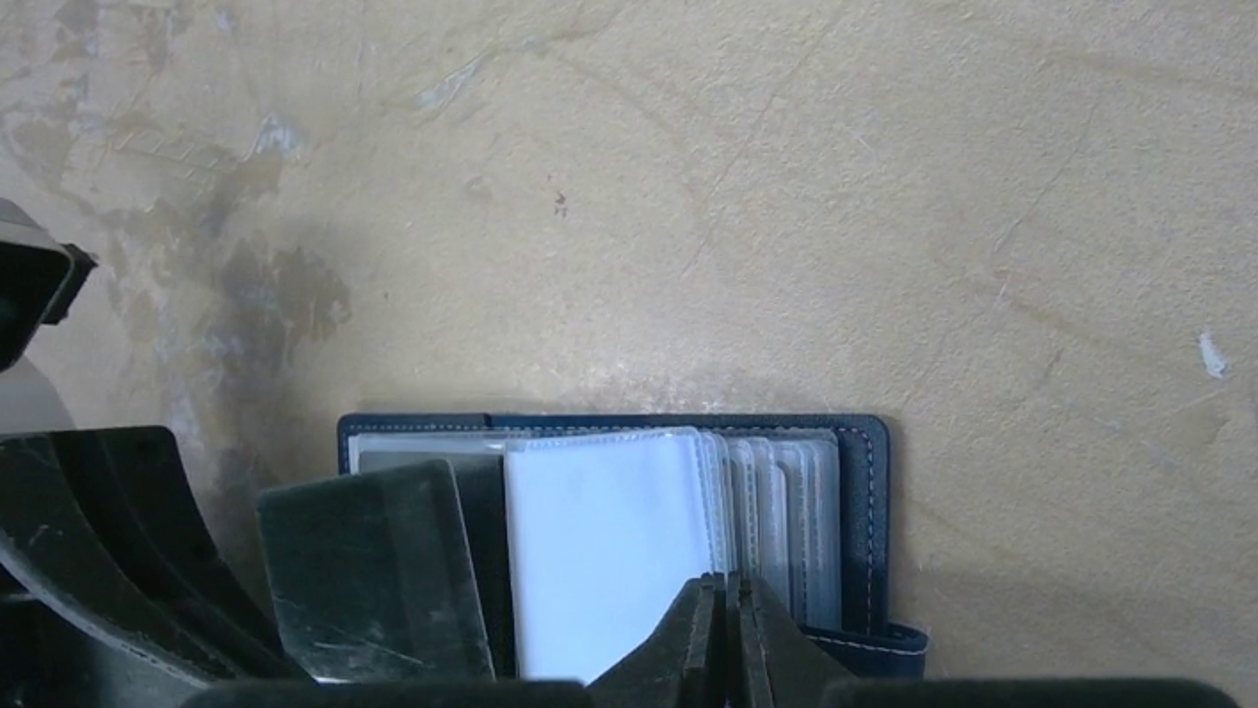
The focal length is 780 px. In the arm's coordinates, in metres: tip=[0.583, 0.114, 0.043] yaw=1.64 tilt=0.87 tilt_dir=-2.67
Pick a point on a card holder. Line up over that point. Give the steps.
Card holder: at (878, 648)
Where the gripper would land: (775, 586)
Error right in the picture ≈ 0.024 m
Error up in the picture ≈ -0.010 m
Picture right, in the arm's axes = (cos(yaw), sin(yaw)) = (cos(1.64), sin(1.64)) = (-0.069, 0.998)
Picture up, in the arm's axes = (-sin(yaw), cos(yaw)) = (-0.998, -0.069)
Move = error right * picture right + error up * picture up = 0.024 * (-0.069, 0.998) + (-0.010) * (-0.998, -0.069) = (0.008, 0.025) m
Target = tip + move = (0.583, 0.114) + (0.008, 0.025) = (0.591, 0.139) m
Length of the move = sqrt(0.008^2 + 0.025^2) = 0.026 m
Already lined up (within 0.02 m)? 0.026 >= 0.02, so no
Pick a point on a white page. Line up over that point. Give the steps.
White page: at (605, 490)
Where the gripper would land: (775, 586)
Error right in the picture ≈ -0.031 m
Error up in the picture ≈ 0.022 m
Picture right, in the arm's axes = (cos(yaw), sin(yaw)) = (cos(1.64), sin(1.64)) = (-0.069, 0.998)
Picture up, in the arm's axes = (-sin(yaw), cos(yaw)) = (-0.998, -0.069)
Move = error right * picture right + error up * picture up = -0.031 * (-0.069, 0.998) + 0.022 * (-0.998, -0.069) = (-0.020, -0.032) m
Target = tip + move = (0.583, 0.114) + (-0.020, -0.032) = (0.563, 0.082) m
Length of the move = sqrt((-0.020)^2 + (-0.032)^2) = 0.038 m
Already lined up (within 0.02 m)? 0.038 >= 0.02, so no
